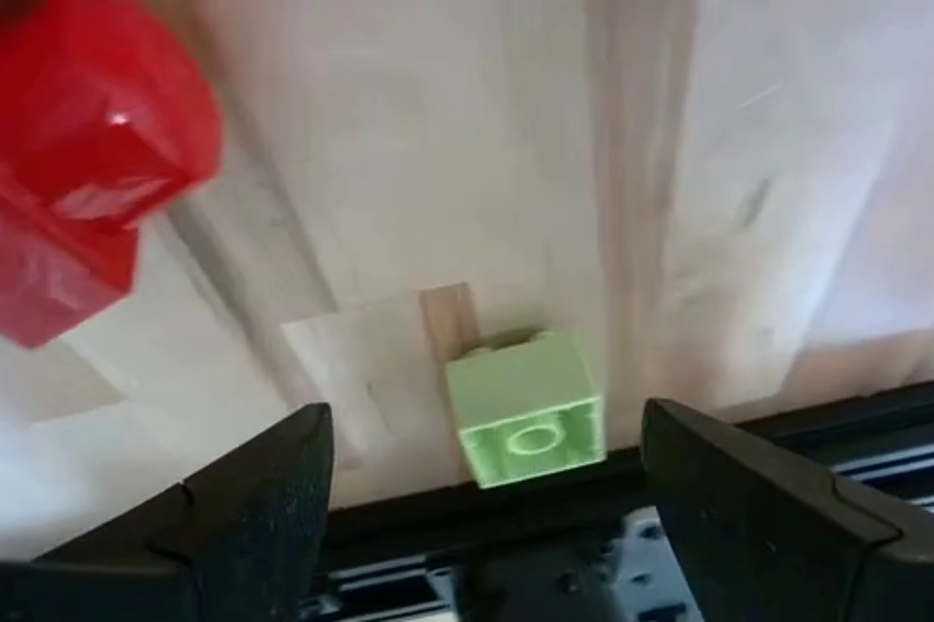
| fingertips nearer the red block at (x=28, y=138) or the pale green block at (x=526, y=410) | The pale green block. |
